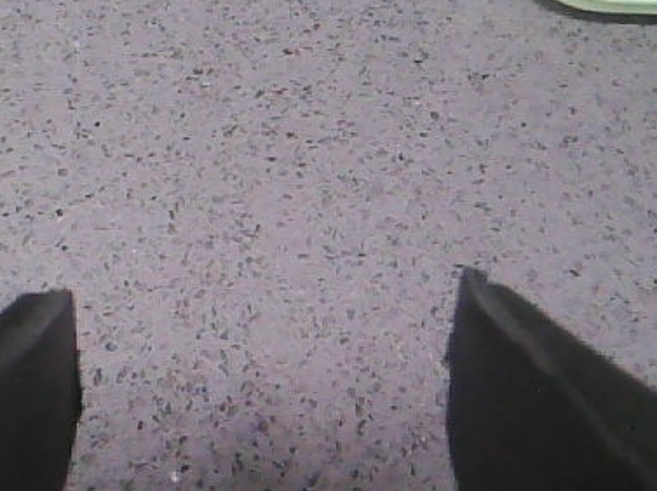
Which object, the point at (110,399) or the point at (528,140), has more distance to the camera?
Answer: point at (528,140)
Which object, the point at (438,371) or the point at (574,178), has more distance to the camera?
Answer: point at (574,178)
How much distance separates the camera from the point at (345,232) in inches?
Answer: 10.0
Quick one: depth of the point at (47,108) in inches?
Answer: 10.1
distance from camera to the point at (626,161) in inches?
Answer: 11.1
